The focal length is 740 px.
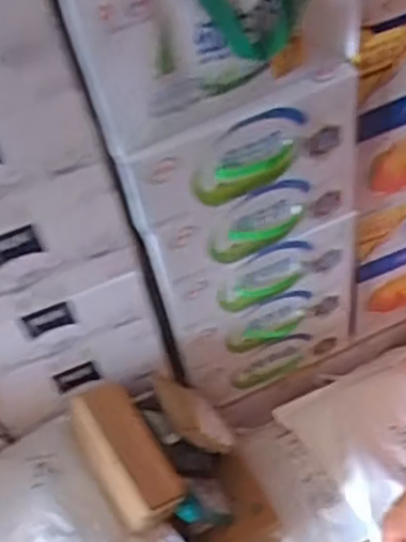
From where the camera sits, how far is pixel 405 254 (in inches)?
51.79

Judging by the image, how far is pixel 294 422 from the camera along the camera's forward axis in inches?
55.09

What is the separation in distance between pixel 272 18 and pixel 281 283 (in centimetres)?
43.9

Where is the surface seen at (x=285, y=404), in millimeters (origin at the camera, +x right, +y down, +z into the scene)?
(161, 260, 1414)

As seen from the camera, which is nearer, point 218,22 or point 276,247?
point 218,22

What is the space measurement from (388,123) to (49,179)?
49.6cm

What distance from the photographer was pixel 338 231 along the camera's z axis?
3.887 feet

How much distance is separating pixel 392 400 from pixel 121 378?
54.0 cm

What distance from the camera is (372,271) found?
1.311 metres

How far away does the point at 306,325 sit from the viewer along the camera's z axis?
131.0cm

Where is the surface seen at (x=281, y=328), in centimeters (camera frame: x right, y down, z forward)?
(13.8, 10.1, 128.6)

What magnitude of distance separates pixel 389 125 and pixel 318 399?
558 mm

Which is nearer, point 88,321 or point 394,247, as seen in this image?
point 88,321

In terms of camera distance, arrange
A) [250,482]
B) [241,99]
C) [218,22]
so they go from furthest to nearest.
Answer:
1. [250,482]
2. [241,99]
3. [218,22]

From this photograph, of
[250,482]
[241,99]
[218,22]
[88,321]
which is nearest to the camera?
[218,22]

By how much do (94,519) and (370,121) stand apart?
2.297 ft

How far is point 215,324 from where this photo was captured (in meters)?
1.203

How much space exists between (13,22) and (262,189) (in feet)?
1.284

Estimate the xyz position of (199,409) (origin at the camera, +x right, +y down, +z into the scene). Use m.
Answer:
(-0.007, 0.235, 1.236)

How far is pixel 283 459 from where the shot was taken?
1355 mm

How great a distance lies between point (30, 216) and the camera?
930mm

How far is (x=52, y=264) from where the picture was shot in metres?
0.986

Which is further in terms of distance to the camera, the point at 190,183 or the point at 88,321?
the point at 88,321
